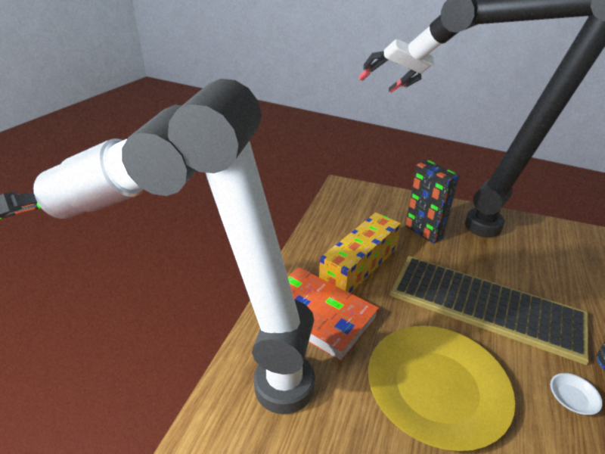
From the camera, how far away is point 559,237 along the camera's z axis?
1081mm

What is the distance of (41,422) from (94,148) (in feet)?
4.48

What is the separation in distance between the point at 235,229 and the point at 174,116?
0.15 meters

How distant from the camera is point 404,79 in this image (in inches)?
42.60

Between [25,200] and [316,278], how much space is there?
535mm

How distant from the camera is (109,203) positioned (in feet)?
1.78

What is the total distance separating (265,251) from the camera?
53.9 centimetres

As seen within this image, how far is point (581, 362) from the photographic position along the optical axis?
2.549 feet

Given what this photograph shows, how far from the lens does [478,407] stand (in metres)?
0.70

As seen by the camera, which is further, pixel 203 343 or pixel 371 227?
pixel 203 343

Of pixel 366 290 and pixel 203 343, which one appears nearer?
pixel 366 290

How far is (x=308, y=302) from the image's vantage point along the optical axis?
850 millimetres

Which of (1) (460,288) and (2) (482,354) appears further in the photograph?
(1) (460,288)

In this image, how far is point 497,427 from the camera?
66.4cm

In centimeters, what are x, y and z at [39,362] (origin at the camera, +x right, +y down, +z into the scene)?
(-98.7, 51.0, 166.7)

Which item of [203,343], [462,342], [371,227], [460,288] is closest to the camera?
[462,342]

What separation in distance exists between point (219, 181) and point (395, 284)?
0.54 m

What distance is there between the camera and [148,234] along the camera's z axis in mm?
2319

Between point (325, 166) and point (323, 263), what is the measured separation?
6.993 ft

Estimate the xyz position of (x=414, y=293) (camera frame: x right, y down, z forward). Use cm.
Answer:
(22.6, 13.3, 89.4)

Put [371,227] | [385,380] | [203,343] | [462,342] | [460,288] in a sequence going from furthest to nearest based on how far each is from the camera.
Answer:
1. [203,343]
2. [371,227]
3. [460,288]
4. [462,342]
5. [385,380]

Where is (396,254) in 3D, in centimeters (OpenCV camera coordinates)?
(21.5, 6.3, 101.4)

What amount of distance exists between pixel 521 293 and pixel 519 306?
0.04m
